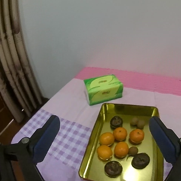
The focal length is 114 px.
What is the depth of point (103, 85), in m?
0.410
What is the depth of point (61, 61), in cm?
76.5
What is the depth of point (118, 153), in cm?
23.1
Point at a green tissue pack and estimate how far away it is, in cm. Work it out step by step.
Position in the image: (103, 89)
Edge pixels: (86, 92), (123, 85)
Size in pixels = sqrt((123 - 86)^2 + (92 - 85)^2) = 38 px
Real size: about 13.4 cm
Distance from the camera = focal length * real size / size in pixels = 114 * 13.4 / 38 = 40.2 cm
